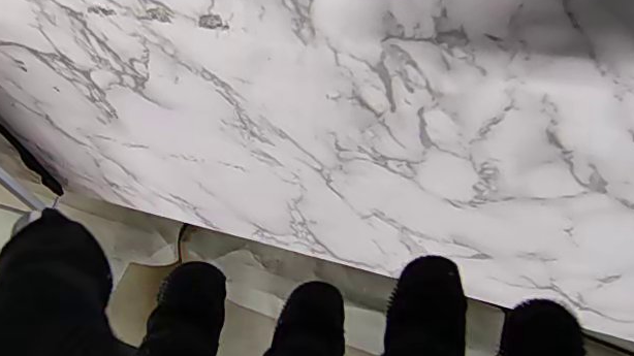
As for pixel 474,152 and pixel 506,256, the farther away is pixel 506,256.
The distance between the lens and pixel 571,43 is 19.4 centimetres.
Between pixel 137,132 and pixel 263,267, the one more in the foreground is pixel 137,132.
Measured from the camera, pixel 529,247 is 34.4 centimetres away.
From the lens, pixel 25,74 is about 32.0 centimetres away.
The direct distance between pixel 506,256 and pixel 571,43 works out to 19.9 centimetres.
